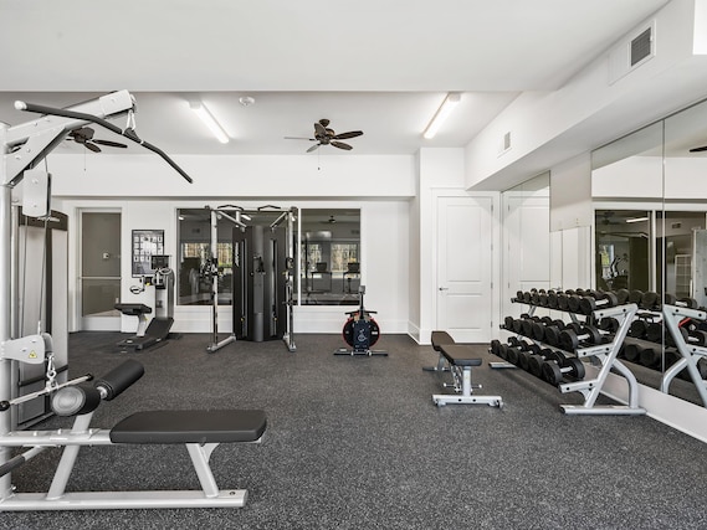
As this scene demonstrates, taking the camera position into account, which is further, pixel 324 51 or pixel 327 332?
pixel 327 332

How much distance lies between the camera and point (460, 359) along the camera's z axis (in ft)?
10.5

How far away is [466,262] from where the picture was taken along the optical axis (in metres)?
5.73

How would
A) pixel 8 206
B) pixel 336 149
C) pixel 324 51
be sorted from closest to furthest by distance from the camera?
pixel 8 206 < pixel 324 51 < pixel 336 149

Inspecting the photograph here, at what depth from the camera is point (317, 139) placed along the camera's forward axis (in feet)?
15.0

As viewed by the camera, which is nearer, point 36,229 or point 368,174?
point 36,229

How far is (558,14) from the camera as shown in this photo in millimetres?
2343

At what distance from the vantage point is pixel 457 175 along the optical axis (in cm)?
572

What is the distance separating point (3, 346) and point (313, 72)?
263 centimetres

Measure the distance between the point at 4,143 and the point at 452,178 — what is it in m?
5.20

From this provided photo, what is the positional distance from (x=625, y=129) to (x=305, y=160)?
420 cm

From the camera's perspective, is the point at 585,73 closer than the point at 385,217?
Yes

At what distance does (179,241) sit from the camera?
661cm

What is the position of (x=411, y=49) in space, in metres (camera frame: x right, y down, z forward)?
(0.41, -1.55, 2.63)

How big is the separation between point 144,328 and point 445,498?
548 centimetres

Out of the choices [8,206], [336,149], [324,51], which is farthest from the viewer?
[336,149]

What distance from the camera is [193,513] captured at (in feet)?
5.83

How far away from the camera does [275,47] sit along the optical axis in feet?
8.41

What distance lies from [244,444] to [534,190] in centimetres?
456

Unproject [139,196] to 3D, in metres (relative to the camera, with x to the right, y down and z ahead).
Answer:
(-3.57, -1.14, 5.94)

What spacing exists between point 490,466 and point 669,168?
276cm

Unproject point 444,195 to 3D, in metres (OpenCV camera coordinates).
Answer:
(1.39, -1.08, 5.71)

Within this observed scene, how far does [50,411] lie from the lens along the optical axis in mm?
2929
